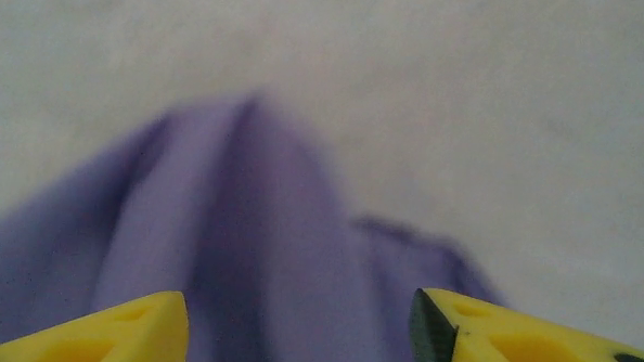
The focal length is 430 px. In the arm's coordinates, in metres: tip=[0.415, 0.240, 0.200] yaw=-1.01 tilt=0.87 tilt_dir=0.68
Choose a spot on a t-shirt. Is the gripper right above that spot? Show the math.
T-shirt: pixel (266, 249)
Going straight down, the gripper lands at: (339, 325)
Gap right in the image: about -0.045 m
Gap up in the image: about 0.046 m
Image right, in the arm's axes = (cos(yaw), sin(yaw)) = (cos(-1.01), sin(-1.01)) = (0.532, -0.847)
Image up, in the arm's axes = (-sin(yaw), cos(yaw)) = (0.847, 0.532)
Move = gap right * image right + gap up * image up = -0.045 * (0.532, -0.847) + 0.046 * (0.847, 0.532) = (0.015, 0.063) m
New position = tip + move = (0.415, 0.240) + (0.015, 0.063) = (0.430, 0.303) m
Length of the move = sqrt(0.015^2 + 0.063^2) = 0.065 m
Lined up (within 0.02 m)? 0.065 >= 0.02, so no
